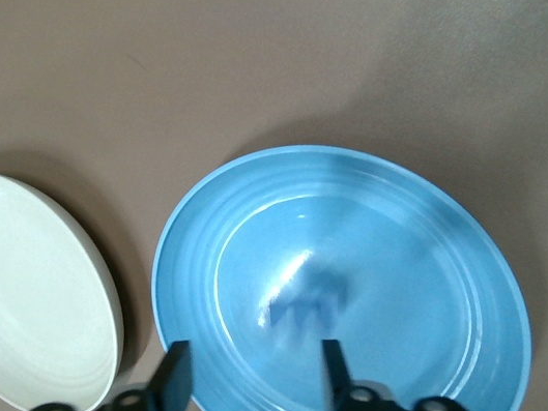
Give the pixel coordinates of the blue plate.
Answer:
(414, 271)

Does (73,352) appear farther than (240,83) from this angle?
Yes

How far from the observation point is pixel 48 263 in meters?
0.308

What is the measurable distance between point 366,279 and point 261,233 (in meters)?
0.063

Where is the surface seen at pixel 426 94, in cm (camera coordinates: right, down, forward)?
(7.1, -5.2, 18.5)

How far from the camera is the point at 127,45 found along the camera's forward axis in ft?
0.772

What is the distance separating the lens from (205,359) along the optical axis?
0.824ft

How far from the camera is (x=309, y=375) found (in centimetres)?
24.3

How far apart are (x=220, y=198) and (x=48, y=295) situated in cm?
19.6

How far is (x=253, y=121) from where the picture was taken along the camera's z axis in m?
0.219

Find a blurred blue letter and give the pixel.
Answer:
(307, 301)

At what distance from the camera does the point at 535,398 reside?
203 millimetres

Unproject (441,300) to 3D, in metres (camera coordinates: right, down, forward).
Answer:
(0.086, 0.049, 0.202)

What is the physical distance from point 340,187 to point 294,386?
13.1 centimetres

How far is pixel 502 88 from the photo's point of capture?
0.569 ft

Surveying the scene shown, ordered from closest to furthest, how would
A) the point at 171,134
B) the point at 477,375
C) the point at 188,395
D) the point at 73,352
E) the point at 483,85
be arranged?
the point at 188,395 → the point at 483,85 → the point at 477,375 → the point at 171,134 → the point at 73,352

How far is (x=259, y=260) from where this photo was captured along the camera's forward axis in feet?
0.762

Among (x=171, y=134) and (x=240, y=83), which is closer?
(x=240, y=83)

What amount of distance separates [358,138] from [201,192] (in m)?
0.085
